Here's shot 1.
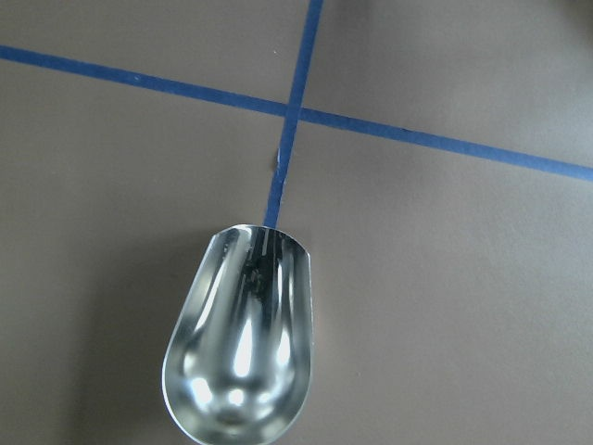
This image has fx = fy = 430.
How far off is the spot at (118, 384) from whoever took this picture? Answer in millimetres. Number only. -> 319
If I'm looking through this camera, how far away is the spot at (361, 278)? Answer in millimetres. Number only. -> 331
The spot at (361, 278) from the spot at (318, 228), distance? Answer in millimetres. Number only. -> 51
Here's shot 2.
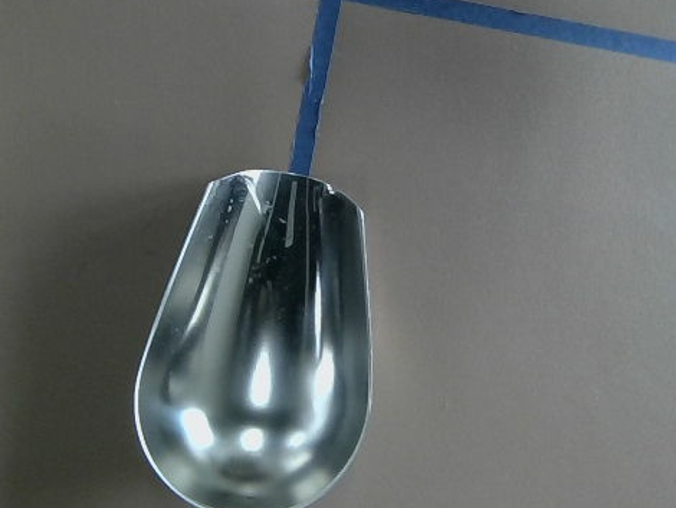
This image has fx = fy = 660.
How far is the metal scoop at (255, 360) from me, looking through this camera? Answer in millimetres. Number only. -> 290
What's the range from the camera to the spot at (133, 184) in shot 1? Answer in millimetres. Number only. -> 320
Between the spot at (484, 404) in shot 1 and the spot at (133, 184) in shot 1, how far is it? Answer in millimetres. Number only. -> 320
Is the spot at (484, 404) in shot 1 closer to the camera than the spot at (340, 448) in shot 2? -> No
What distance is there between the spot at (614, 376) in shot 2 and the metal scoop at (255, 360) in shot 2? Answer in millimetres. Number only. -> 176
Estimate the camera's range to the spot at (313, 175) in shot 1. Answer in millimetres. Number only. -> 328
